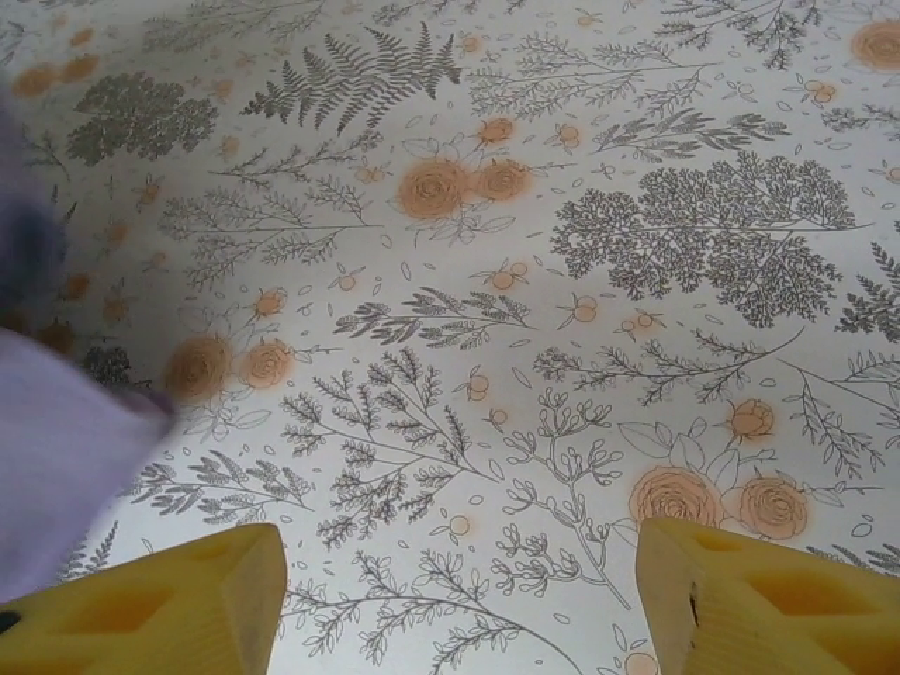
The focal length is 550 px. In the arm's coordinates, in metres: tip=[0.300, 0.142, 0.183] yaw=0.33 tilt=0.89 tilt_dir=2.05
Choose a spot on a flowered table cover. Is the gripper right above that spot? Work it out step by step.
Flowered table cover: pixel (488, 284)
Spot straight below the gripper: (524, 575)
Gap right in the image ≈ -0.010 m
Gap up in the image ≈ 0.147 m
Image right, in the arm's axes = (cos(yaw), sin(yaw)) = (cos(0.33), sin(0.33)) = (0.946, 0.324)
Image up, in the arm's axes = (-sin(yaw), cos(yaw)) = (-0.324, 0.946)
Move = gap right × image right + gap up × image up = -0.010 × (0.946, 0.324) + 0.147 × (-0.324, 0.946) = (-0.057, 0.136) m
Target = tip + move = (0.300, 0.142) + (-0.057, 0.136) = (0.243, 0.278) m
Length of the move = √((-0.057)² + 0.136²) = 0.147 m
Lined up (within 0.02 m)? 0.147 ≥ 0.02, so no
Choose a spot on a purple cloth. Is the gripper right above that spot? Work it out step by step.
Purple cloth: pixel (104, 439)
Spot straight below the gripper: (524, 575)
Gap right in the image ≈ -0.191 m
Gap up in the image ≈ 0.060 m
Image right, in the arm's axes = (cos(yaw), sin(yaw)) = (cos(0.33), sin(0.33)) = (0.946, 0.324)
Image up, in the arm's axes = (-sin(yaw), cos(yaw)) = (-0.324, 0.946)
Move = gap right × image right + gap up × image up = -0.191 × (0.946, 0.324) + 0.060 × (-0.324, 0.946) = (-0.200, -0.005) m
Target = tip + move = (0.300, 0.142) + (-0.200, -0.005) = (0.100, 0.137) m
Length of the move = √((-0.200)² + (-0.005)²) = 0.200 m
Lined up (within 0.02 m)? 0.200 ≥ 0.02, so no
